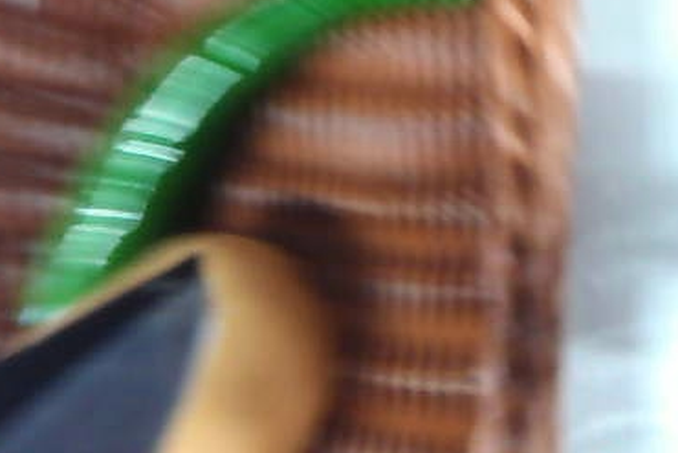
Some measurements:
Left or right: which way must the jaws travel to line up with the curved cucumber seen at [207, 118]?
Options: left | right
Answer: left
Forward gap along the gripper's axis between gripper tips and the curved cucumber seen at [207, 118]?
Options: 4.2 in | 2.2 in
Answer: 4.2 in
